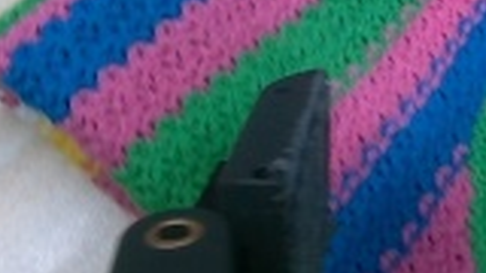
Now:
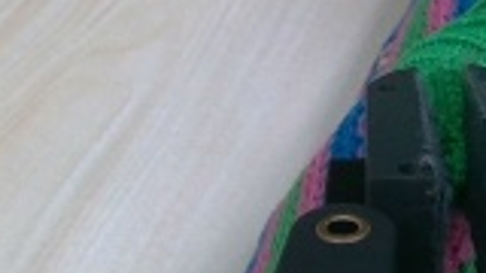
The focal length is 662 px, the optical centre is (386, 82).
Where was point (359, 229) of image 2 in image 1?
on the gripper
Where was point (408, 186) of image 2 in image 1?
on the gripper
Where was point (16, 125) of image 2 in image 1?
hidden
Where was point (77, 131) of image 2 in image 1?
hidden
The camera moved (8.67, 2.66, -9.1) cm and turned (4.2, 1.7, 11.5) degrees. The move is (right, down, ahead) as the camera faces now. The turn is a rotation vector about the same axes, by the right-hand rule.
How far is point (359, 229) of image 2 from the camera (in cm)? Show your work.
Match in image 1: it moves with the camera, so can't triangulate
Estimated depth ~ 6.9 cm
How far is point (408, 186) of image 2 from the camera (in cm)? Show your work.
Match in image 1: it moves with the camera, so can't triangulate
Estimated depth ~ 7.4 cm
